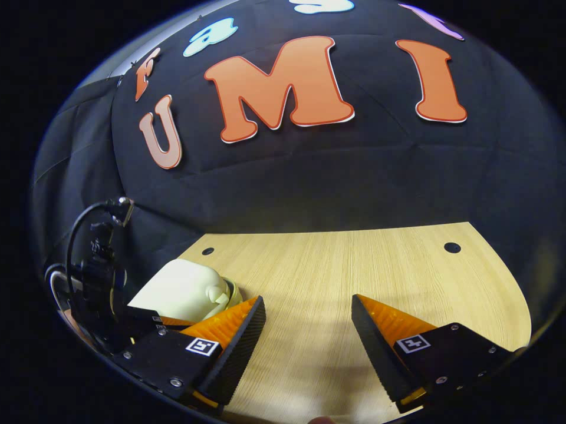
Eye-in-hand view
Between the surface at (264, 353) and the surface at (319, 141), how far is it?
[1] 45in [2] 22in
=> [2] 22in
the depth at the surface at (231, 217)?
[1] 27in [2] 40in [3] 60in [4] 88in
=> [1] 27in
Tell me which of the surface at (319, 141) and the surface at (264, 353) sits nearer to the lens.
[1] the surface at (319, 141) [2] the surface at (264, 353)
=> [2] the surface at (264, 353)
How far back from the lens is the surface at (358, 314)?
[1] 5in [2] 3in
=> [1] 5in
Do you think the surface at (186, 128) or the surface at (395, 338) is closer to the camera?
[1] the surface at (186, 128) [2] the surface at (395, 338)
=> [2] the surface at (395, 338)
